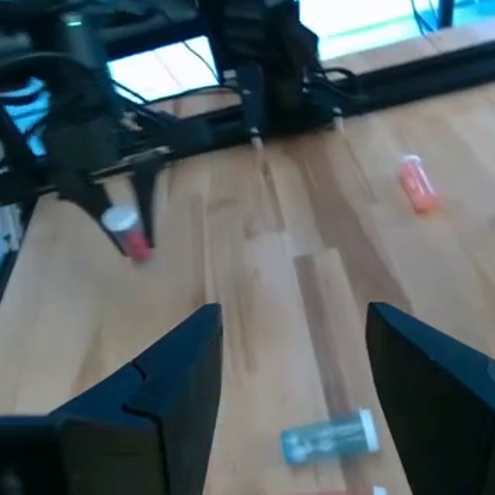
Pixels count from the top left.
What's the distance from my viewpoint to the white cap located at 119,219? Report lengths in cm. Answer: 38.7 centimeters
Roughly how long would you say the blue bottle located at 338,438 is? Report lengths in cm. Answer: 6.3 centimeters
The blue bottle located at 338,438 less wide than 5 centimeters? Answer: yep
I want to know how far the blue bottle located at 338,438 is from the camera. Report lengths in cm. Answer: 30.2 centimeters
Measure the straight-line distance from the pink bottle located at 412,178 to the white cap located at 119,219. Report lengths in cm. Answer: 29.0 centimeters
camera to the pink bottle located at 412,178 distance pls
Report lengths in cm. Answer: 46.3 centimeters
